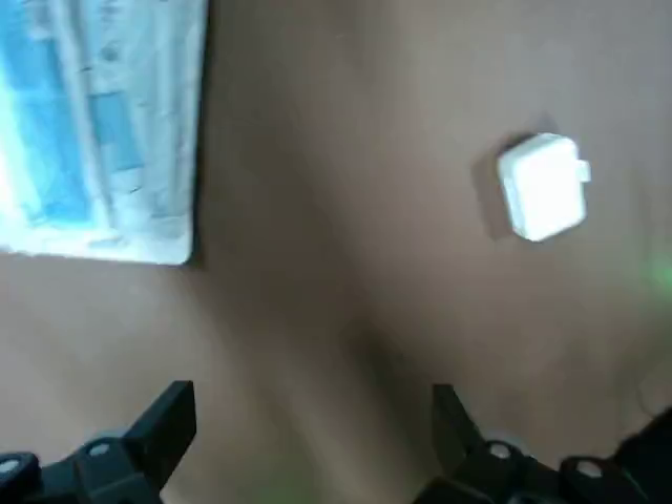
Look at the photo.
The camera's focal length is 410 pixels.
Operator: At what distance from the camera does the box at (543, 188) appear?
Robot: About 43.9 cm
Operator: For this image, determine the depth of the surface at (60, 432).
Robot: About 38.6 cm
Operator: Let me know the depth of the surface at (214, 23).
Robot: About 31.6 cm
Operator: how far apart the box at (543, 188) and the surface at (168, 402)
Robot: About 43.3 cm
